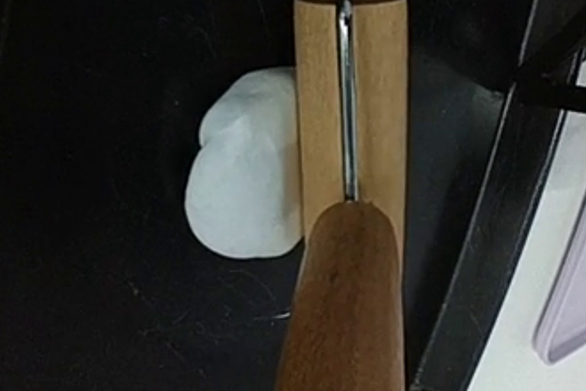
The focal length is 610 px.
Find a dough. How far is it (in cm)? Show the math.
Location: (240, 187)
Endpoints: (243, 75), (243, 258)
Size in pixels = 258 - 75 = 183 px
Physical size: about 5.4 cm
Distance from the camera = focal length * physical size / size in pixels = 610 * 5.4 / 183 = 18.0 cm
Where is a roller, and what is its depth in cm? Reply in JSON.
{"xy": [373, 98], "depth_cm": 15.5}
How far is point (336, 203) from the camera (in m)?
0.154
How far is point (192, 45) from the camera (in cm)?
16.5
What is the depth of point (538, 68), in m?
0.254
